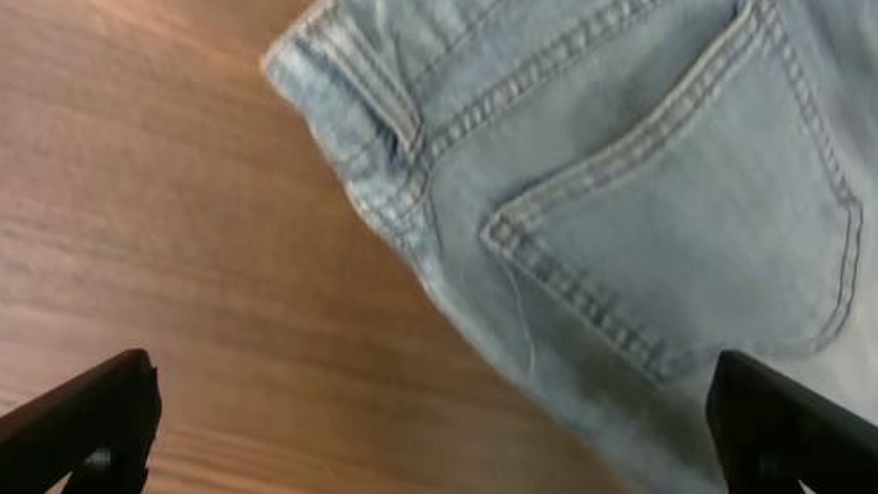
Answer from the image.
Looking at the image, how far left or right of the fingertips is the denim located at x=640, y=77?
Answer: 0.073m right
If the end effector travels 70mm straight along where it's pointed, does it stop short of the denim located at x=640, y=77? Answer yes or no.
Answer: yes
